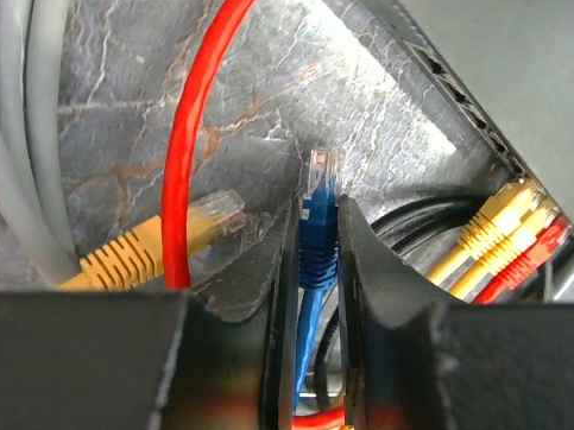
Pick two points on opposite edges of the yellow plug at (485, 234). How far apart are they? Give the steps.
Actual size ≈ 1.3 cm
Edge pixels: (471, 220), (495, 244)
Apparent size = √((495 − 471)² + (244 − 220)²) = 34 px
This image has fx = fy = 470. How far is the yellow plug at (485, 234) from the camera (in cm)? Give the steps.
Distance from the camera = focal length × actual size ÷ apparent size = 470 × 1.3 ÷ 34 = 18.0 cm
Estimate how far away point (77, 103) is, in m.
0.117
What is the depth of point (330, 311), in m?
0.174
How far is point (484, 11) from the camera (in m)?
0.120
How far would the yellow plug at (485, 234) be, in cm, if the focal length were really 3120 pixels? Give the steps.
Distance from the camera = focal length × actual size ÷ apparent size = 3120 × 1.3 ÷ 34 = 119.3 cm
